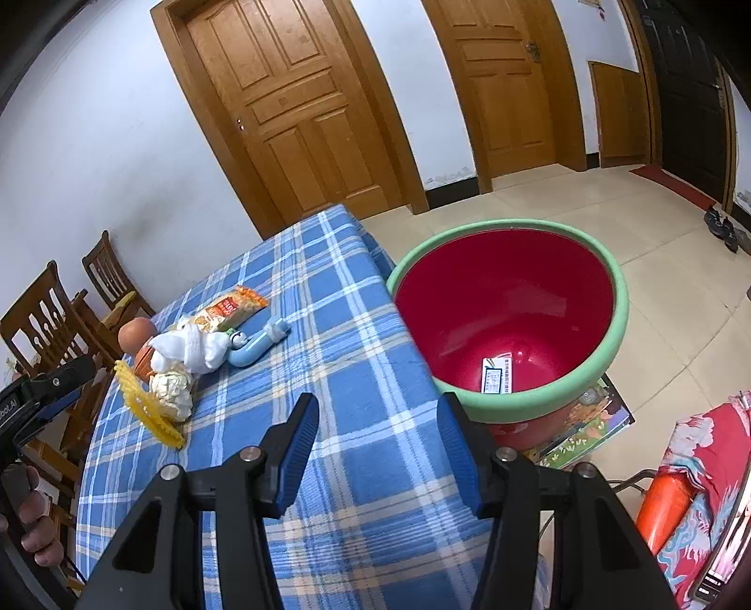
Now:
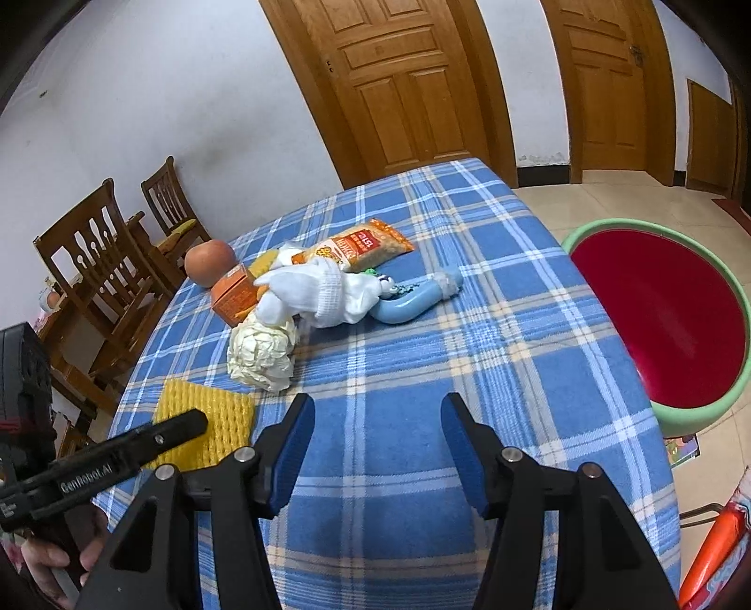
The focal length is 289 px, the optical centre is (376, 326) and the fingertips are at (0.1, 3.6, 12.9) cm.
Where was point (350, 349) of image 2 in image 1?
[219, 389]
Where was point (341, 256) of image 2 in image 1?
[211, 321]
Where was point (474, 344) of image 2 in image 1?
[289, 373]
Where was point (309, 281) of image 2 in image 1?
[178, 340]
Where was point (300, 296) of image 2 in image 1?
[172, 350]
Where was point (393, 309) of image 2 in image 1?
[237, 356]
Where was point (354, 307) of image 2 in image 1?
[209, 356]
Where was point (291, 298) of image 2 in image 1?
[165, 351]
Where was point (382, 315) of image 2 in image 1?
[232, 361]
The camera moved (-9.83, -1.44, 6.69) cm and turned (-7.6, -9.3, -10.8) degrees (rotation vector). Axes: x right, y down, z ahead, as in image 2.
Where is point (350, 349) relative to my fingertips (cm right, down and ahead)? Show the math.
In image 1: (219, 389)
Lens distortion: too large to triangulate
Estimated depth ≈ 20.7 cm
Right of the camera = (x - centre x) * depth / focal length = (350 - 376) * 20.7 / 289 = -1.9 cm
Down from the camera = (y - centre y) * depth / focal length = (349 - 326) * 20.7 / 289 = 1.6 cm
From the fingertips = (right, down, depth) - fingertips = (-1.9, 1.6, 20.7) - (0.1, 3.6, 12.9) = (-2.0, -2.0, 7.8) cm
Would the fingertips close on that exact spot? no
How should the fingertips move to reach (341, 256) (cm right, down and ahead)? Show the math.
In image 1: (211, 321)
Lens distortion: too large to triangulate
Estimated depth ≈ 23.7 cm
Right of the camera ≈ -2.9 cm
Down from the camera ≈ -5.9 cm
From the fingertips = (right, down, depth) - fingertips = (-2.9, -5.9, 23.7) - (0.1, 3.6, 12.9) = (-3.0, -9.5, 10.8) cm
Would the fingertips close on that exact spot? no
